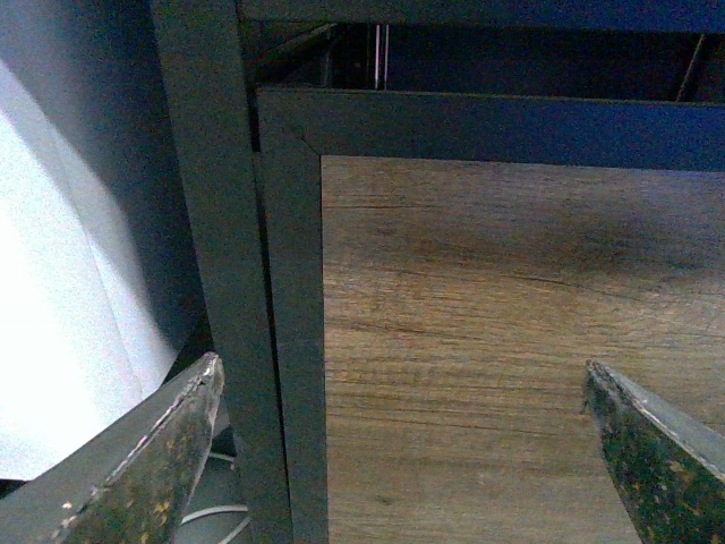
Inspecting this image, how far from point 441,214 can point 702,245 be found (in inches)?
5.19

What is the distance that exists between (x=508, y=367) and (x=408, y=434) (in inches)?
3.38

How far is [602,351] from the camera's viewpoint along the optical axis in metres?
0.259

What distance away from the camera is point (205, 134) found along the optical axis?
19.6 centimetres

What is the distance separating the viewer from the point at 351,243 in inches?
8.98

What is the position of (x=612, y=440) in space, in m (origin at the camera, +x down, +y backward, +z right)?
(0.032, -0.088, 0.049)

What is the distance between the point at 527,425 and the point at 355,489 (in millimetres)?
138

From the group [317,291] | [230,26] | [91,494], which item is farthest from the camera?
[317,291]

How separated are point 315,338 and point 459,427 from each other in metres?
0.121

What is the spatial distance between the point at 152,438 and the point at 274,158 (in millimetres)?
149

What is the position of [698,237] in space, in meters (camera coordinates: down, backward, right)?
(-0.019, -0.220, 0.165)

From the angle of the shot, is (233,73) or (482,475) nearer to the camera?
(233,73)

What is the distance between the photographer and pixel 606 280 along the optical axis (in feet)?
0.771

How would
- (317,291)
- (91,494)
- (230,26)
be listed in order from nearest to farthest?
(91,494) < (230,26) < (317,291)

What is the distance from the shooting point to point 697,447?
7.0 centimetres

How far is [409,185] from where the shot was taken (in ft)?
0.689

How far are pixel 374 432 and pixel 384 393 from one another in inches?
1.50

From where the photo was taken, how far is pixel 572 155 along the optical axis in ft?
0.629

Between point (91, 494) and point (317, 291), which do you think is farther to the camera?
point (317, 291)

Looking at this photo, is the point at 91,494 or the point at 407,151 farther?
the point at 407,151

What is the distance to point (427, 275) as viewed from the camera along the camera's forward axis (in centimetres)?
23.8

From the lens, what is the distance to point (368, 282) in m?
0.241

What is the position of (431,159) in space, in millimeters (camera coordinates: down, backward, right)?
(-51, -195, 30)
